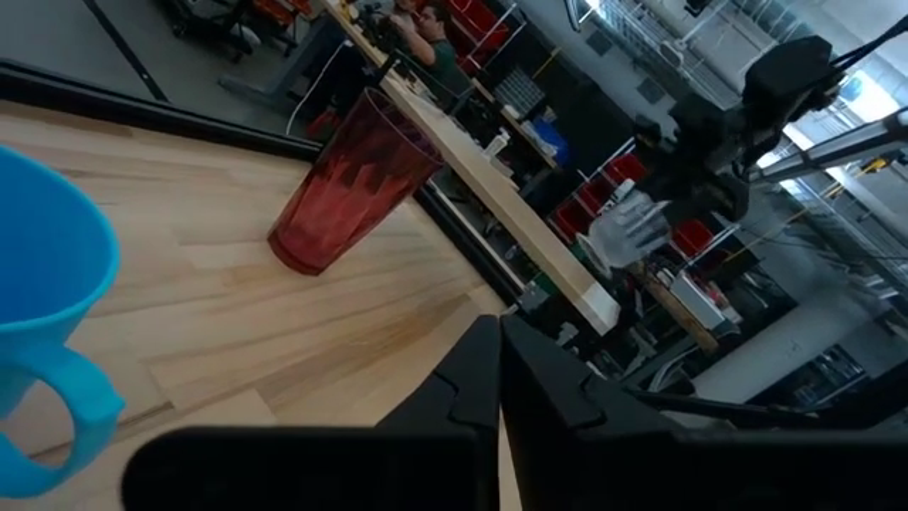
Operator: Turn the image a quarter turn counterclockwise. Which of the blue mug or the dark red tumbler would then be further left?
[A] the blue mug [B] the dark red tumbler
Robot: B
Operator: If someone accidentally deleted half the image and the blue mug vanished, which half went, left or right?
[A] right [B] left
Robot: B
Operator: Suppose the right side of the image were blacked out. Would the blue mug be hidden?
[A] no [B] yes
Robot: A
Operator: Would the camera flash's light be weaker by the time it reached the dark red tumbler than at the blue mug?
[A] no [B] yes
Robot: B
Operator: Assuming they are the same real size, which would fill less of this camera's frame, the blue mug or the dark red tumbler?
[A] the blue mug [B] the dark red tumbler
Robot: B
